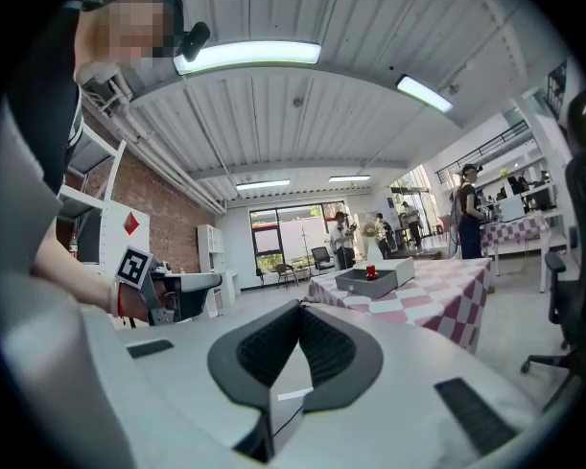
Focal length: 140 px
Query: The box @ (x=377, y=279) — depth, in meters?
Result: 0.45 m.
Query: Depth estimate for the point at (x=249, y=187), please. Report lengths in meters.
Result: 3.12 m.
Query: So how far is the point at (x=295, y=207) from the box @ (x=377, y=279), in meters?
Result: 4.74 m.
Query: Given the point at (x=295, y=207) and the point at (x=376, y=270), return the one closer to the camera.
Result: The point at (x=376, y=270).
